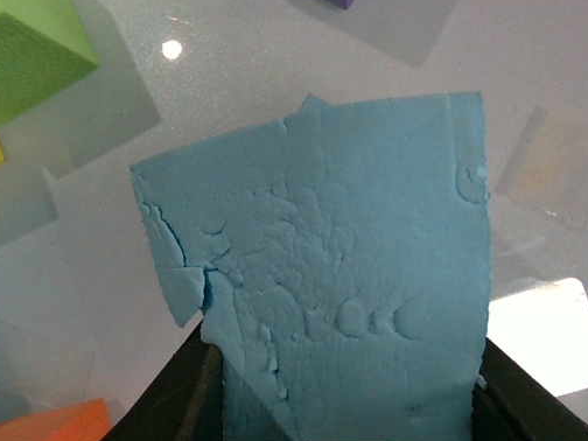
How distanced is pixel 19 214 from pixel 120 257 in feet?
0.191

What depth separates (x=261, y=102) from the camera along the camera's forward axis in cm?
21.0

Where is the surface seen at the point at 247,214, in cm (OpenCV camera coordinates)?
(-0.8, -0.1, 8.3)

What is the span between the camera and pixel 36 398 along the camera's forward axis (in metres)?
0.221

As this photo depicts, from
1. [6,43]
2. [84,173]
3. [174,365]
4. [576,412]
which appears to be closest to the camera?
[174,365]

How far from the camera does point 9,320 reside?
0.738 feet

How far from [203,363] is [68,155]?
0.593 feet

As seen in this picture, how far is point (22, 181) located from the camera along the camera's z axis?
8.84 inches

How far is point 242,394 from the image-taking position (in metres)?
0.083

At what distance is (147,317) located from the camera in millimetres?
214

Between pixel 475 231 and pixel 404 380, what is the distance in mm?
28

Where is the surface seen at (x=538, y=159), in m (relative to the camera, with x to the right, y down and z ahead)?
(0.100, -0.025, 0.192)

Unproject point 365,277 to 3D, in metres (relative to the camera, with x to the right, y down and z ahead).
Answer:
(0.012, 0.010, 0.080)

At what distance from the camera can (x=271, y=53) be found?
0.687 ft

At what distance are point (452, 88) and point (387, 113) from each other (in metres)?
0.135

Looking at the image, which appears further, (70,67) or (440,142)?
(70,67)

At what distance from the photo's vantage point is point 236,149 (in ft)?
0.273

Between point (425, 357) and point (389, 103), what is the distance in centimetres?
4.3

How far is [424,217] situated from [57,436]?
171 mm

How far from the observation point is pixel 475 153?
0.077 metres

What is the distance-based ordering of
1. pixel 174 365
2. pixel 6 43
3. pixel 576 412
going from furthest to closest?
pixel 576 412
pixel 6 43
pixel 174 365

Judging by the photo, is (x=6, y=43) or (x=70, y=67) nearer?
(x=6, y=43)

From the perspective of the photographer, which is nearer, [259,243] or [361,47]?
[259,243]
